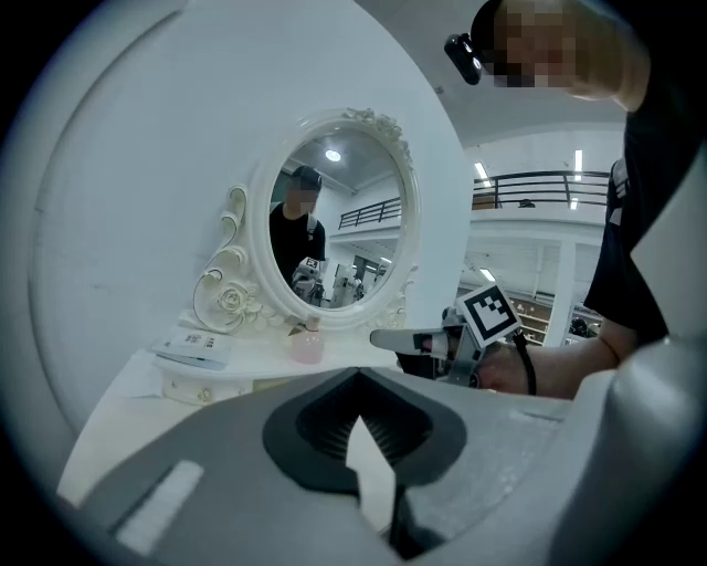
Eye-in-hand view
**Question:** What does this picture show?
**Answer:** A person in a dark shirt holds a gripper device with a black-and-white marker beside a white dressing table with an ornate oval mirror, a small pink bottle and a flat packet.

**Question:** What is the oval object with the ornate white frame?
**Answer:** It is a mirror.

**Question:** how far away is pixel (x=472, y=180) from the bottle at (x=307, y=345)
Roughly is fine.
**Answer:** Approximately 147cm.

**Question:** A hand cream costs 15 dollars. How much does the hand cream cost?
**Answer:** 15 dollars

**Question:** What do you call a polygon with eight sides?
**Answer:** An octagon

